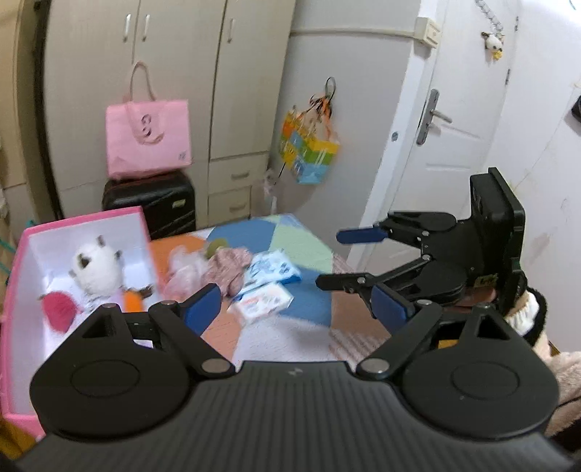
Q1. Give the 3D distance separating point (405, 303) and point (112, 326). (in mm)
A1. 109

Q2. Tell me how far into the scene point (394, 324) sits, measured from the camera. (in mm)
A2. 103

Q3. How far away does point (265, 412) sit from the point where this was shot? (in mm)
A3. 45

Q4. Is point (112, 326) in excess of 30 mm from the lens?
A4. Yes.

Q5. Tell me the distance from the viewpoint to point (410, 167). (in mm)
A5. 950

Q6. Estimate depth: point (338, 97). (in mm)
A6. 943

